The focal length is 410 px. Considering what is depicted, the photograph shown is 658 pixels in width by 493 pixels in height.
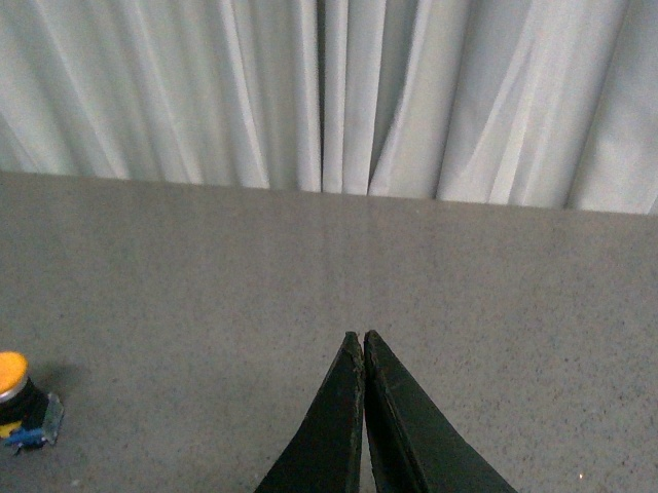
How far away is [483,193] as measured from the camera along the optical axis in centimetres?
59.7

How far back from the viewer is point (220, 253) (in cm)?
53.0

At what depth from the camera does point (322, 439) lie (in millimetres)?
65

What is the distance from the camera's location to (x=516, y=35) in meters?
0.44

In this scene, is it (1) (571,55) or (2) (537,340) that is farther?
(1) (571,55)

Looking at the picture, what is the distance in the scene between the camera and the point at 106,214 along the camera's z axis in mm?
623

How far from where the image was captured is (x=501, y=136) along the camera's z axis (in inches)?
20.82

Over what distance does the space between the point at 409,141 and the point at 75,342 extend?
476 mm

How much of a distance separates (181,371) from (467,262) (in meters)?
0.34

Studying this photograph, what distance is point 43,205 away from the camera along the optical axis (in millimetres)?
646

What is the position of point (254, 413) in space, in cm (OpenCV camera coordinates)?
(-6.1, 13.3, 33.4)

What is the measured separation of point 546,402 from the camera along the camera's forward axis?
33.4 cm

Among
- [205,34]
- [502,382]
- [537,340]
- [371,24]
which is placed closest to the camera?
[502,382]

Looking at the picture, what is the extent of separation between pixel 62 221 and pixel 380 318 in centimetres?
50.0

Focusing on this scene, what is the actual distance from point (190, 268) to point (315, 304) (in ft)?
0.56

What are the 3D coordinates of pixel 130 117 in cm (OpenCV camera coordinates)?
(-32.8, -22.1, 67.0)

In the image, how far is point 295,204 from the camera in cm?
63.9

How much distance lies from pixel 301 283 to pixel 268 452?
0.664 ft

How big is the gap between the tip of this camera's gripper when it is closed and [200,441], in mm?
269

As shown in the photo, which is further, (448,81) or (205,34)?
(205,34)

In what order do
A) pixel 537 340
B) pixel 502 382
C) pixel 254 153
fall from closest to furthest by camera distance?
pixel 502 382 → pixel 537 340 → pixel 254 153

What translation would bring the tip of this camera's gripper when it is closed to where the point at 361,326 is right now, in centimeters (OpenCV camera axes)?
(2.5, 5.3, 31.3)

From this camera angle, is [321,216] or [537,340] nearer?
[537,340]

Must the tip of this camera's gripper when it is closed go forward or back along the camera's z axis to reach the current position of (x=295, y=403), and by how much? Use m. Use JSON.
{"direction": "forward", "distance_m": 0.241}

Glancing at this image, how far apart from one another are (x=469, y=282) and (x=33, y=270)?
526 millimetres

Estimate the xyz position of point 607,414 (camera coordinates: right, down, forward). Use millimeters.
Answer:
(221, 130, 322)

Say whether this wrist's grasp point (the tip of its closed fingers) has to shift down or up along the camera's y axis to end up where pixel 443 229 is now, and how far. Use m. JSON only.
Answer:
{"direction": "up", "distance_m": 0.052}
